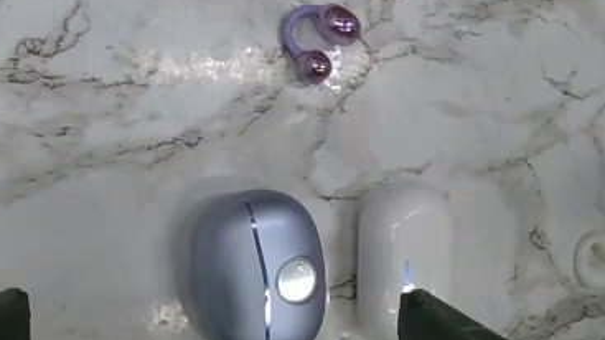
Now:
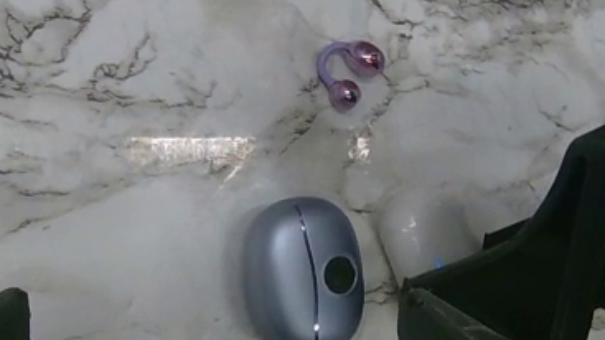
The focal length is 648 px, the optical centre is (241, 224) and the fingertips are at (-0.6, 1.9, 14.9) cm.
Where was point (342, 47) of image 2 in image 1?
[311, 10]
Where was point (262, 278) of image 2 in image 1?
[211, 281]
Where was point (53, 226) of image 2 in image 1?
out of view
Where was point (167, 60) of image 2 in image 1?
[102, 31]
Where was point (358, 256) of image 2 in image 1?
[320, 255]
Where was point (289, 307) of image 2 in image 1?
[239, 313]
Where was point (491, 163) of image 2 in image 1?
[483, 139]
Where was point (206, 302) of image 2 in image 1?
[151, 304]
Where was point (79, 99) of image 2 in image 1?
out of view
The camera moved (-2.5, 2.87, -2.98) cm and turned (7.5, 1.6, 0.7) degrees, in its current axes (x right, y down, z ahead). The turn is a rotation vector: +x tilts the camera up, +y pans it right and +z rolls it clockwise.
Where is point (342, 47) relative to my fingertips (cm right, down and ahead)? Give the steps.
Same point in image 1: (311, 10)
Lens distortion: small
Corrected for the turn = (311, 10) rotated by (-7.5, -1.6, -0.7) degrees = (289, 100)
Parallax in x = 289 - 342 = -53 px
Pixels from centre = 289 - 241 = 48 px
Depth = (focal length * move right - pixels from centre * move ahead) / parallax = (648 * (-2.5) - 48 * (-2.98)) / (-53) = (-1620 - (-143.04)) / (-53) = -1476.96 / (-53) = 27.9 cm
Right of the camera = (x - centre x) * depth / focal length = (342 - 241) * 27.9 / 648 = 4.3 cm
Down from the camera = (y - centre y) * depth / focal length = (47 - 224) * 27.9 / 648 = -7.6 cm
Offset = (right, down, depth) - fingertips = (4.3, -7.6, 27.9) - (-0.6, 1.9, 14.9) = (4.9, -9.5, 13.0) cm
Would the fingertips close on that exact spot? no
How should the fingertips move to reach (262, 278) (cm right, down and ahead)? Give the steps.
Same point in image 1: (211, 281)
Lens distortion: small
Corrected for the turn = (211, 281) rotated by (-7.5, -1.6, -0.7) degrees = (193, 369)
Parallax in y = 369 - 278 = 91 px
Pixels from centre = 369 - 224 = 145 px
Depth = (focal length * move down - pixels from centre * move ahead) / parallax = (648 * 2.87 - 145 * (-2.98)) / 91 = (1859.76 - (-432.1)) / 91 = 2291.86 / 91 = 25.2 cm
Right of the camera = (x - centre x) * depth / focal length = (262 - 241) * 25.2 / 648 = 0.8 cm
Down from the camera = (y - centre y) * depth / focal length = (278 - 224) * 25.2 / 648 = 2.1 cm
Offset = (right, down, depth) - fingertips = (0.8, 2.1, 25.2) - (-0.6, 1.9, 14.9) = (1.4, 0.2, 10.3) cm
Would the fingertips close on that exact spot? no
